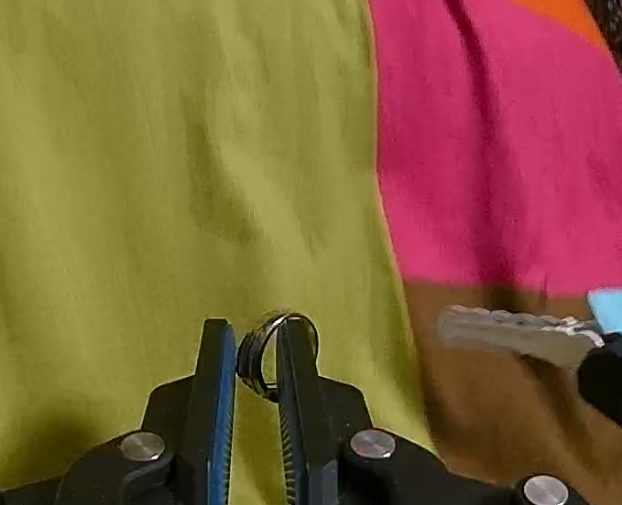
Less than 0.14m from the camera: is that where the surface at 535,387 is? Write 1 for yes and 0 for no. 0
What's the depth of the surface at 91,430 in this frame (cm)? About 15.2cm from the camera.
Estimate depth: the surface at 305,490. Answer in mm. Roughly 75mm from the viewpoint.
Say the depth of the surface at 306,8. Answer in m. 0.211m from the camera.
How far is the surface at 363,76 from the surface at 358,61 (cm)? They're about 0.6cm apart.
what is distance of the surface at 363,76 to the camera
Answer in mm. Around 225mm.
